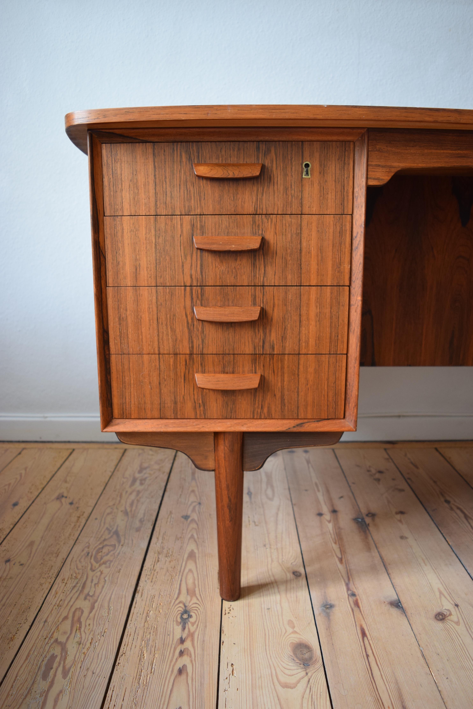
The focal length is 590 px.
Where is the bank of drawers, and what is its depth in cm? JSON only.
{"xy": [223, 280], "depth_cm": 87.3}
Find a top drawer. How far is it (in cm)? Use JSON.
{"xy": [198, 194], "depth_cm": 85.2}
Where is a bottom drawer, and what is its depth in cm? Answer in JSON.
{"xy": [194, 401], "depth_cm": 90.3}
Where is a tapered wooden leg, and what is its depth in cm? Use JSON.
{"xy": [229, 510], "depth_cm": 94.3}
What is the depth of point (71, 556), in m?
1.088
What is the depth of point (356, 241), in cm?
85.6
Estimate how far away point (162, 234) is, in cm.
86.0
